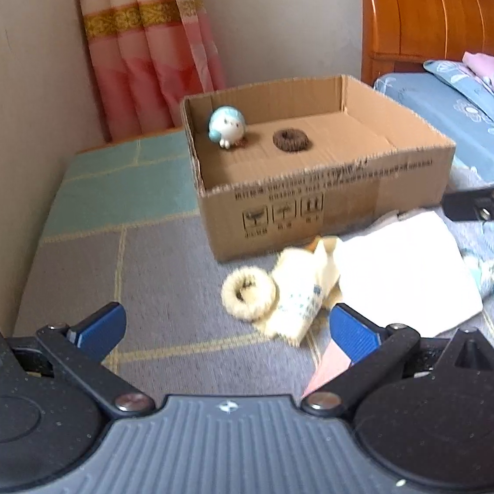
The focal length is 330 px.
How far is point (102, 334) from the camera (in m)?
0.111
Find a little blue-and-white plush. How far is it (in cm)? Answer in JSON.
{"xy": [225, 129], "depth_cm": 38.4}
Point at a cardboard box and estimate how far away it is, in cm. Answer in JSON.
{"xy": [373, 159], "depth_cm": 24.3}
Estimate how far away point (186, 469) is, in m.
0.043
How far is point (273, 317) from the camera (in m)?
0.230
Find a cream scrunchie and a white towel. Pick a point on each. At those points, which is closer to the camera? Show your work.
Cream scrunchie: at (249, 291), depth ~ 25.5 cm
White towel: at (405, 271), depth ~ 22.0 cm
Compare the depths: 22.0 < 25.5
Answer: white towel
